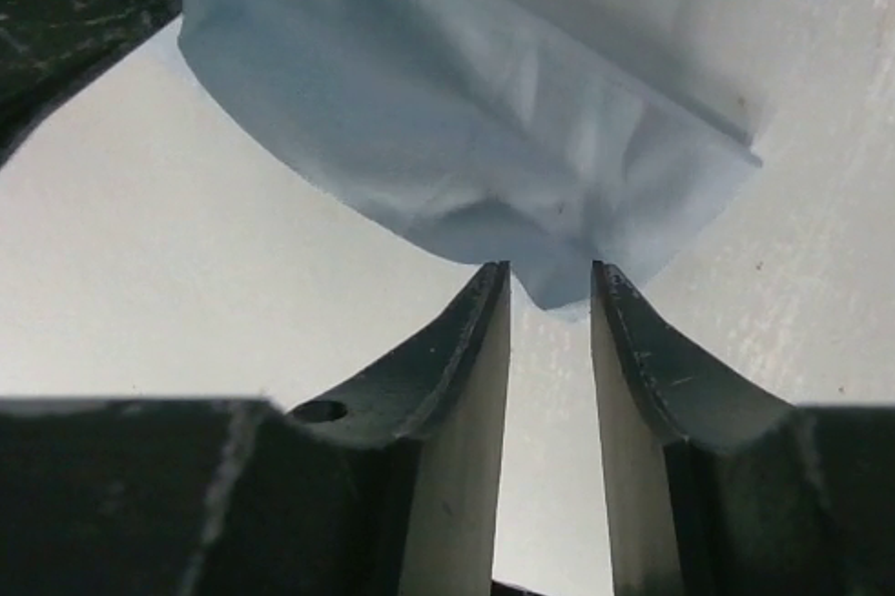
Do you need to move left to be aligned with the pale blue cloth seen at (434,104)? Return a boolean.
true

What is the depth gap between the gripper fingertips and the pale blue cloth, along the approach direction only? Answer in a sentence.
For the fingertips to be even with the pale blue cloth, the arm must advance 35 mm.

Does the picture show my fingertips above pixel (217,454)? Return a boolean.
True.

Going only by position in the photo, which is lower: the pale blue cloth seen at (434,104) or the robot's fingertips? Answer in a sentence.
The robot's fingertips are lower in the photo.

